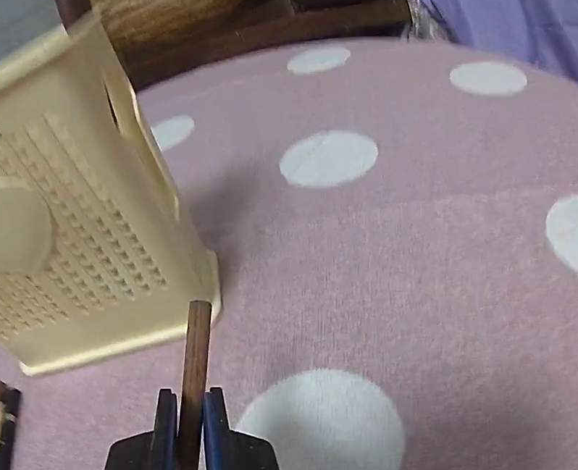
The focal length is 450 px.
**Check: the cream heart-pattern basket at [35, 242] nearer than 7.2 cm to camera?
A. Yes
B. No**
B

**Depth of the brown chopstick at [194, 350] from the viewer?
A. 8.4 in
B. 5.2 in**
B

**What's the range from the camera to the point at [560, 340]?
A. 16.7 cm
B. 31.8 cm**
A

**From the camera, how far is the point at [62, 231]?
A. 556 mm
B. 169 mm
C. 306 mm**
B

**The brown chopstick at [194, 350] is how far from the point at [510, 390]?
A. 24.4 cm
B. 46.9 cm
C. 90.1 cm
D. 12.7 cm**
D

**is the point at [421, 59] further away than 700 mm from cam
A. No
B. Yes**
A

